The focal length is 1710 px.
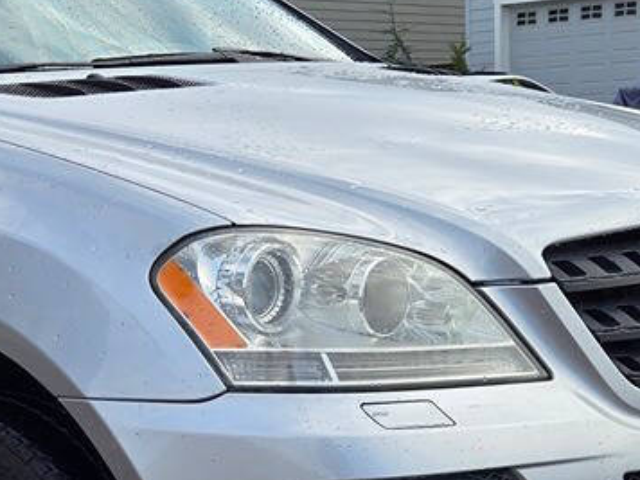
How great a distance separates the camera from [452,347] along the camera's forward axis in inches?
97.3

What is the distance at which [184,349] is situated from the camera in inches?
94.6

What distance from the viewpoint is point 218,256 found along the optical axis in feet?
8.11

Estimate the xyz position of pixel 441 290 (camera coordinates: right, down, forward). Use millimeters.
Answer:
(175, 74, 2505)

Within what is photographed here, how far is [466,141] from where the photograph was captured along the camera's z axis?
2.98m

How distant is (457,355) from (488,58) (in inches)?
932

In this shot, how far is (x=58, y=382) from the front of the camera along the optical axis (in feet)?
8.18

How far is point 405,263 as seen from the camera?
2.51 metres

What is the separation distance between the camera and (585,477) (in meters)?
2.46

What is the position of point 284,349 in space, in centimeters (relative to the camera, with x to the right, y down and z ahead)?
(-5, 15, 241)

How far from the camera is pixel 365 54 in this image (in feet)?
15.1

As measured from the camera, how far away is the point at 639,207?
9.06ft

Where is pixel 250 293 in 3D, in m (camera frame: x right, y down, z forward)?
(-0.10, 0.08, 2.45)

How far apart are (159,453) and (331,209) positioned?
458 mm
